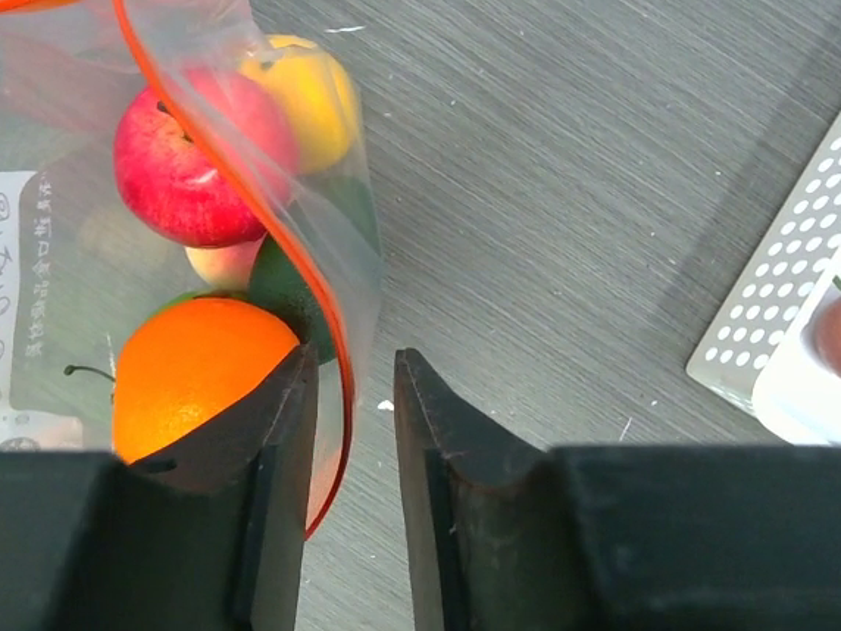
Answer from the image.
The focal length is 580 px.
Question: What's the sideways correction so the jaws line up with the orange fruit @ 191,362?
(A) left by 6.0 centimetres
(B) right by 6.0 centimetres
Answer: A

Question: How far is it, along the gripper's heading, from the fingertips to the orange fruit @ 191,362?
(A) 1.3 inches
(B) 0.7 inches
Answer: A

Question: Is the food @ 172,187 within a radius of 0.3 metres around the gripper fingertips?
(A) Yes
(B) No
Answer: A

